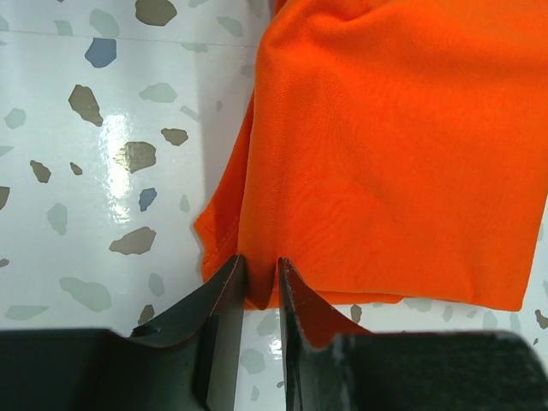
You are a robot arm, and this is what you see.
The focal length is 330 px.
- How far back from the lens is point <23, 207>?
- approximately 0.143 m
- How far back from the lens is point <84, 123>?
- approximately 0.150 m
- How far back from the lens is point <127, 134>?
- approximately 0.156 m
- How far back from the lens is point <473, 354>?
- approximately 0.033 m
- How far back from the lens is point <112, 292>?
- approximately 0.155 m
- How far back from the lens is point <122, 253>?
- approximately 0.156 m
